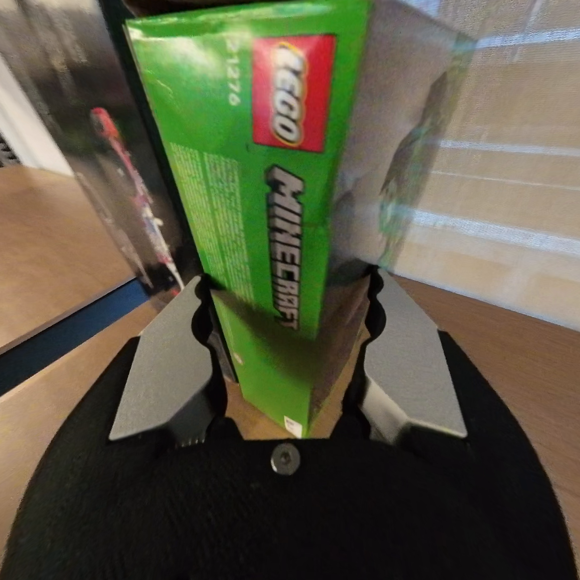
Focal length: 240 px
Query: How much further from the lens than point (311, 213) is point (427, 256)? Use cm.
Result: 29.0
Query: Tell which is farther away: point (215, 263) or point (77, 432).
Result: point (215, 263)
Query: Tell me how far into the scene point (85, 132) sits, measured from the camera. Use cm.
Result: 14.0
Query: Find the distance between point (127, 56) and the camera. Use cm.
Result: 9.3
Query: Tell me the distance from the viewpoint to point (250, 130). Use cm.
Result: 6.8
